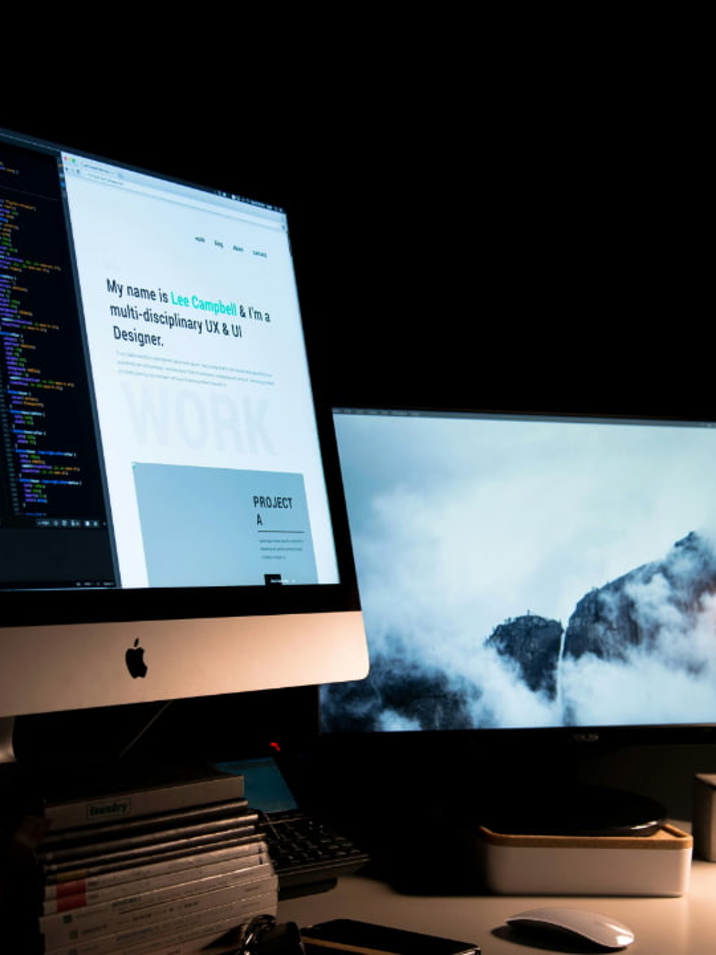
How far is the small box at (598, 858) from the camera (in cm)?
104.6
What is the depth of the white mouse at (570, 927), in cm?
89.6
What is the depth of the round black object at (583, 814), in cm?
108.6
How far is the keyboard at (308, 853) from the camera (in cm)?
100.7
